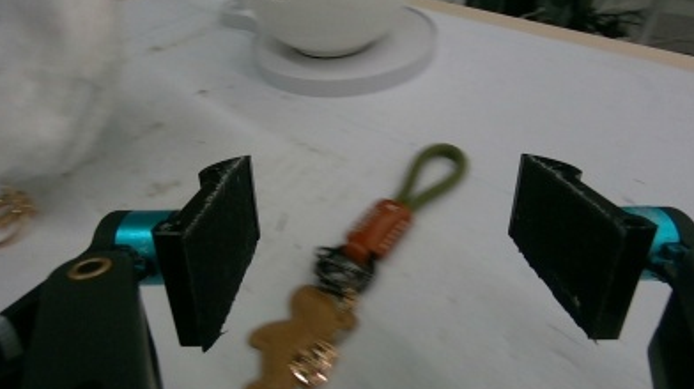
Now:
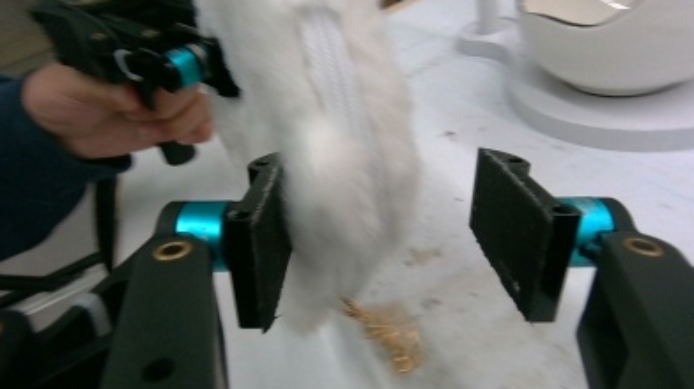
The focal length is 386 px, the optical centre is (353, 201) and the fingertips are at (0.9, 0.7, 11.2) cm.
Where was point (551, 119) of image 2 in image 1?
[282, 76]
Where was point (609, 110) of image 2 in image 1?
[324, 68]
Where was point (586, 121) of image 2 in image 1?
[307, 76]
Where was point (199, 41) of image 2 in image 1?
out of view
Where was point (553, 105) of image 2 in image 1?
[284, 66]
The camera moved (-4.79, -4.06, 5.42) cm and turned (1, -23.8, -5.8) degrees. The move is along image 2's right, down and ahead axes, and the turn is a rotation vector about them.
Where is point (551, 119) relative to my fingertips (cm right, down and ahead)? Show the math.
Match in image 1: (282, 76)
Lens distortion: small
Corrected for the turn = (282, 76) rotated by (-1, 23.8, 5.8) degrees = (458, 83)
Shift in x = 458 - 551 = -93 px
Pixels from centre = 458 - 353 = 105 px
Depth = (focal length · move right - pixels from centre · move ahead) / shift = (386 · (-4.79) - 105 · 5.42) / (-93) = (-1848.94 - 569.1) / (-93) = -2418.04 / (-93) = 26.0 cm
Right of the camera = (x - centre x) · depth / focal length = (551 - 353) · 26.0 / 386 = 13.3 cm
Down from the camera = (y - centre y) · depth / focal length = (119 - 201) · 26.0 / 386 = -5.5 cm
From the fingertips = (right, down, depth) - fingertips = (13.3, -5.5, 26.0) - (0.9, 0.7, 11.2) = (12.4, -6.2, 14.8) cm
If I closed now, would that point be between the fingertips? no
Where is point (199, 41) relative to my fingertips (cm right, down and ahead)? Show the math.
Match in image 1: out of view, so can't triangulate
Depth ≈ 18.0 cm
Right of the camera = (x - centre x) · depth / focal length = (199 - 353) · 18.0 / 386 = -7.2 cm
Down from the camera = (y - centre y) · depth / focal length = (41 - 201) · 18.0 / 386 = -7.5 cm
From the fingertips = (right, down, depth) - fingertips = (-7.2, -7.5, 18.0) - (0.9, 0.7, 11.2) = (-8.1, -8.2, 6.8) cm
If I closed now, would that point be between the fingertips? no
